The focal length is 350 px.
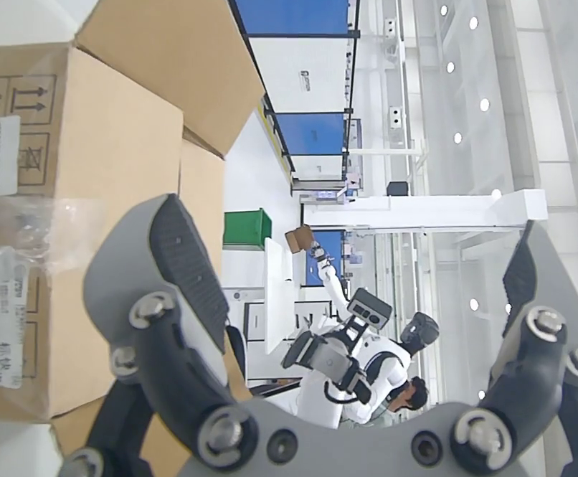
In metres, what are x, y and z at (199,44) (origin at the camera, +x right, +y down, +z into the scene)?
(-0.089, -0.190, 0.337)

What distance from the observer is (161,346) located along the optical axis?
7.9 cm

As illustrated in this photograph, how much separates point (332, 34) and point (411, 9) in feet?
16.73

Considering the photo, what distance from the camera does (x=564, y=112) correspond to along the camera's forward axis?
4.26 m

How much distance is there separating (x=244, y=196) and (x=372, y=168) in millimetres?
3690

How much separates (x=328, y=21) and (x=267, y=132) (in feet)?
6.21

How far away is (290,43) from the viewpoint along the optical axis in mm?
3001

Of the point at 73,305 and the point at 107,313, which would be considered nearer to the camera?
the point at 107,313

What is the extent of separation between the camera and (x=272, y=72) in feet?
11.38

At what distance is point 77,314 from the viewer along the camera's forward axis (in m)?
0.25

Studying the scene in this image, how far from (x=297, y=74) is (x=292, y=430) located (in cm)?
378.2

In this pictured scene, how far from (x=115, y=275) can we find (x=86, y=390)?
21.5cm

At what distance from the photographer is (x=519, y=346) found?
71 mm

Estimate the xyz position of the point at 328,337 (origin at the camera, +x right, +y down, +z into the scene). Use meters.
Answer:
(0.061, 0.151, 0.535)

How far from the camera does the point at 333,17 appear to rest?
262.1 centimetres

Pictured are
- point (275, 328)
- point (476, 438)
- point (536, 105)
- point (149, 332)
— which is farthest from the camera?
point (536, 105)

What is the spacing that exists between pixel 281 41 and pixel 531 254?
3423 millimetres

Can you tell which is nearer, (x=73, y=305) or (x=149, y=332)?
(x=149, y=332)

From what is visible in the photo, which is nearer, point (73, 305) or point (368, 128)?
point (73, 305)

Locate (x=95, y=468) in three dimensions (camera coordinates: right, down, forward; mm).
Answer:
(-37, 43, 74)

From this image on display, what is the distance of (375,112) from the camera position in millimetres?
6389

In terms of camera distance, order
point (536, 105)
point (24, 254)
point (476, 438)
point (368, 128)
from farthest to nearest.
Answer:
point (368, 128) > point (536, 105) > point (24, 254) > point (476, 438)

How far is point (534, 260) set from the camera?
88mm
